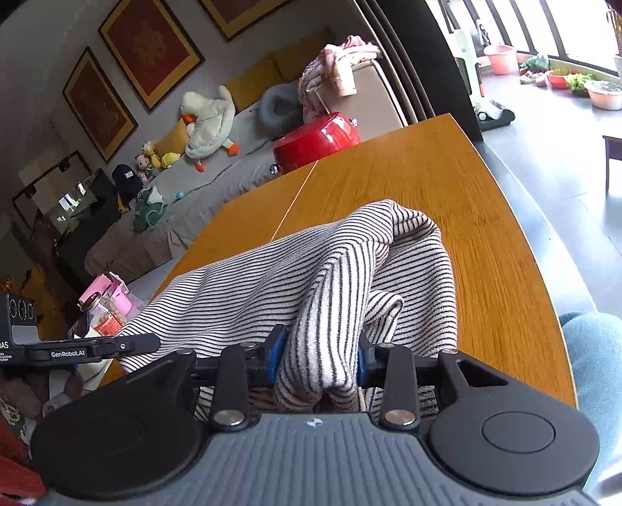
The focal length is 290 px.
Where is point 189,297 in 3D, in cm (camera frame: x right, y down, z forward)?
(-10.9, 3.0, 23.4)

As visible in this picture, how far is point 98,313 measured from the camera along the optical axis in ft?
2.327

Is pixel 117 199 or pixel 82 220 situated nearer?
pixel 82 220

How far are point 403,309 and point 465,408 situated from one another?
0.089m

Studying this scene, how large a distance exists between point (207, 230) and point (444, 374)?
58.9 centimetres

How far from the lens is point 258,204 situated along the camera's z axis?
1.698ft

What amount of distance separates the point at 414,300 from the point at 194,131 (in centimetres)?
218.6

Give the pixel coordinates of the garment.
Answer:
(311, 265)

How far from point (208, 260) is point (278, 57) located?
1.624 m

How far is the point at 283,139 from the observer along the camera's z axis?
809mm

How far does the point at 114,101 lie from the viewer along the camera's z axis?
5.977ft

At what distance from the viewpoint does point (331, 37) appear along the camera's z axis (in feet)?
4.363

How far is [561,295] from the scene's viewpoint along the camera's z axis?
1.851 ft

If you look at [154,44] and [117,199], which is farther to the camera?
[117,199]

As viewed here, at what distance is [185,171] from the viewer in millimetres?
1936

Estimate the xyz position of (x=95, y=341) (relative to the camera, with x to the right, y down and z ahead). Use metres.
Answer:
(-0.191, 0.067, 0.193)

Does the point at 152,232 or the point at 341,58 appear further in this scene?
the point at 152,232

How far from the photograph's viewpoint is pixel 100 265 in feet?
6.395

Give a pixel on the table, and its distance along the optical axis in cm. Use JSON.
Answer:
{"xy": [466, 217], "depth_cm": 21.2}
